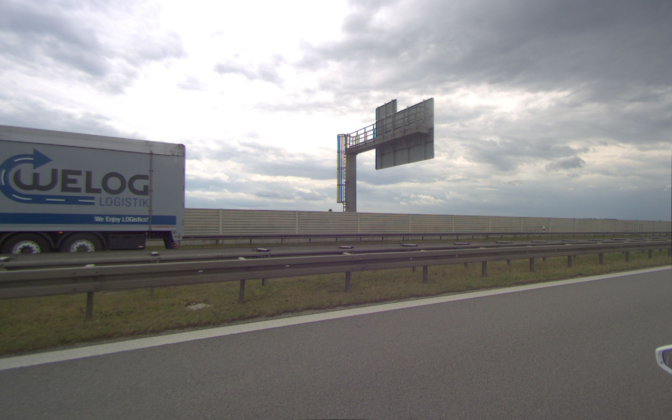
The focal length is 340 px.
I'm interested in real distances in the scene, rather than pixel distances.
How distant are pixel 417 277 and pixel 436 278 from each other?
0.43 m

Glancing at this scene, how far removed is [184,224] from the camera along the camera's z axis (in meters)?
12.1

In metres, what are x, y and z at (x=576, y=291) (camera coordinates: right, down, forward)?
(4.67, 1.50, 6.77)

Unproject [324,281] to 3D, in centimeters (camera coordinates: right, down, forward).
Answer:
(-29, 136, 709)

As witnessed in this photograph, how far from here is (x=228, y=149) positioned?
12.9 m

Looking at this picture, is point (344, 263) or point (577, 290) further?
point (577, 290)

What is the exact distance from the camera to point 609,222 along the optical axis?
44.5 m

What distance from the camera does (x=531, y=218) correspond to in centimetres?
3683

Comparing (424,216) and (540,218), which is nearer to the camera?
(424,216)

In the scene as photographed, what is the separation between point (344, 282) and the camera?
692 centimetres

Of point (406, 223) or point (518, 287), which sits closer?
point (518, 287)

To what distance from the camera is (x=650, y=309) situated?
5.61 metres

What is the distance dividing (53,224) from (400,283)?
405 inches

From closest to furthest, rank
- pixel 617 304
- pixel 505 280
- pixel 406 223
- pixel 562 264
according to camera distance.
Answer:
pixel 617 304 < pixel 505 280 < pixel 562 264 < pixel 406 223

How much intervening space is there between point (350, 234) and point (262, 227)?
6072 millimetres

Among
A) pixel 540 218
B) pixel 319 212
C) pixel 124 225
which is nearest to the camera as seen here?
pixel 124 225

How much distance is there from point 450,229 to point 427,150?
10449mm

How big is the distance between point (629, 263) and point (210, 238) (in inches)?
591

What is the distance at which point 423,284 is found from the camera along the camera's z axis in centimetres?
701

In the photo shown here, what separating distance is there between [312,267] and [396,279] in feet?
8.56

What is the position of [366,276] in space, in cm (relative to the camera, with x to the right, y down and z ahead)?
(62, 137, 767)

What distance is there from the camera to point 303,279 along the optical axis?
24.3 feet

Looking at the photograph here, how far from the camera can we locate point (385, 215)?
89.5ft
